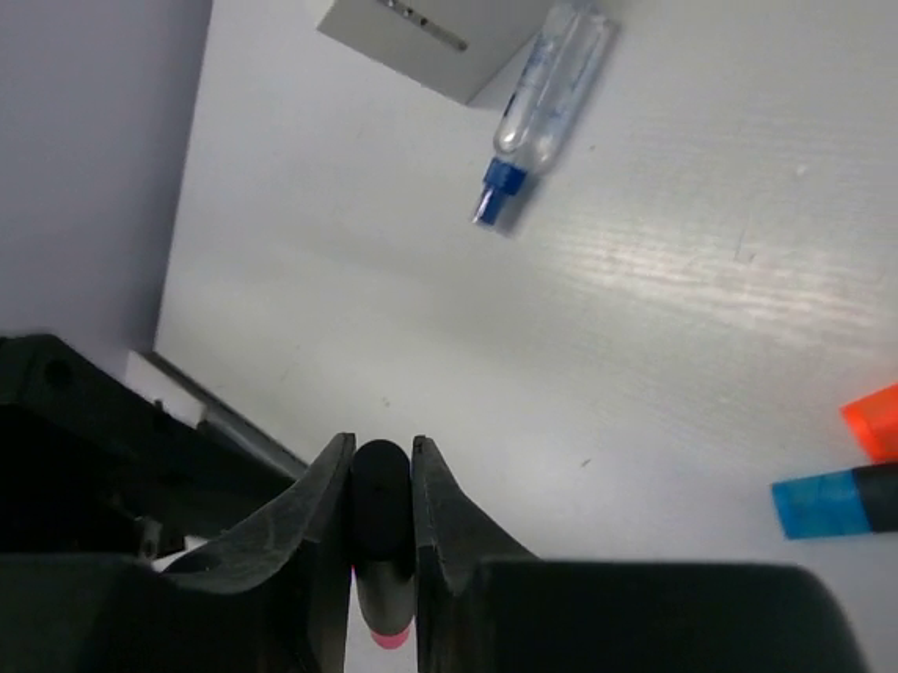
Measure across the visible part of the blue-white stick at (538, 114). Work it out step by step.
True size ≈ 3.9 cm
Edge pixels: (509, 102), (569, 128)
Size in pixels = √((569 - 509)² + (128 - 102)²) = 65 px
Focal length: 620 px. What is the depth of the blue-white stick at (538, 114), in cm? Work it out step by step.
Depth = focal length × true size / size in pixels = 620 × 3.9 / 65 = 37.2 cm
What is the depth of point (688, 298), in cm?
31.0
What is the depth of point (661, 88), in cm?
32.1
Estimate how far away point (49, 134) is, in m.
0.62
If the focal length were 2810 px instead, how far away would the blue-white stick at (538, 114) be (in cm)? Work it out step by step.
Depth = focal length × true size / size in pixels = 2810 × 3.9 / 65 = 168.6 cm
